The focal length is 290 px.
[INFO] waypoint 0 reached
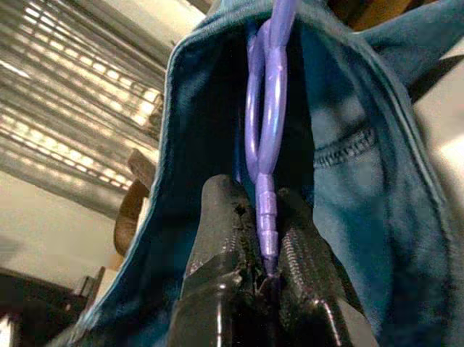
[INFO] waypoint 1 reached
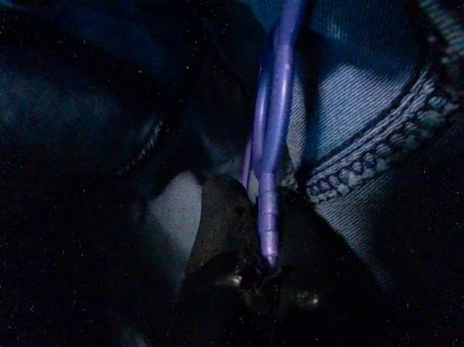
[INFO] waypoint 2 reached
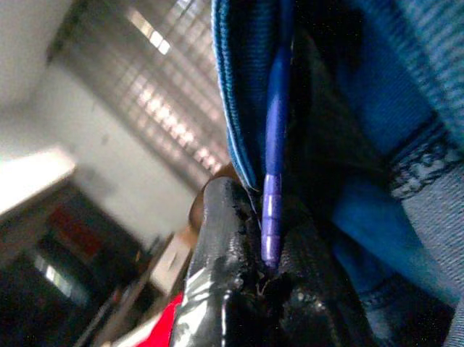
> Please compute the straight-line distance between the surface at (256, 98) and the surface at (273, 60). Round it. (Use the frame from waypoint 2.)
approx. 1 centimeter
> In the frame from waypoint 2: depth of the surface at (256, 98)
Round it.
approx. 7 centimeters
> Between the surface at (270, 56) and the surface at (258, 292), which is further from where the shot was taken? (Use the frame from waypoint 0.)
the surface at (270, 56)
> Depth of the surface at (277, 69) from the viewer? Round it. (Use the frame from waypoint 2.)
approx. 6 centimeters
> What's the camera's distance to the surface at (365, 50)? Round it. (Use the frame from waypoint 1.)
approx. 7 centimeters
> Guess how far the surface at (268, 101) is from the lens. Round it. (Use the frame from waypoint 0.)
approx. 8 centimeters
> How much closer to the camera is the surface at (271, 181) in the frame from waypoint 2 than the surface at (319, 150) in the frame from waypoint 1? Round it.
3 centimeters
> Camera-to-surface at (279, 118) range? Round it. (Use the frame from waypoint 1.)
approx. 8 centimeters
